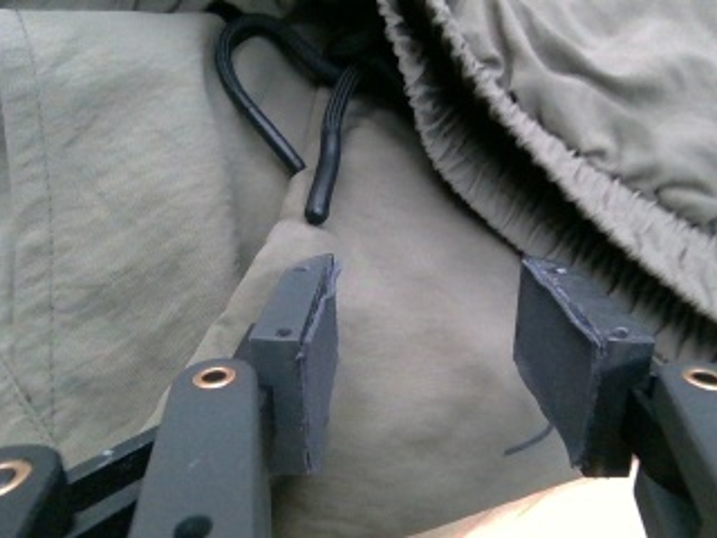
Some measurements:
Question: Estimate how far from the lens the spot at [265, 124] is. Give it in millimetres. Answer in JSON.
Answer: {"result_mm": 170}

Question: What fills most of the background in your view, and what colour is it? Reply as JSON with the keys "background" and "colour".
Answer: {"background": "fabric garment", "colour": "olive-grey"}

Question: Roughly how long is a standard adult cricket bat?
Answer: Just under one metre

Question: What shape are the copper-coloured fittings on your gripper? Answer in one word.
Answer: Round

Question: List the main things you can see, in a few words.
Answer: Garment, black cord, gripper jaws

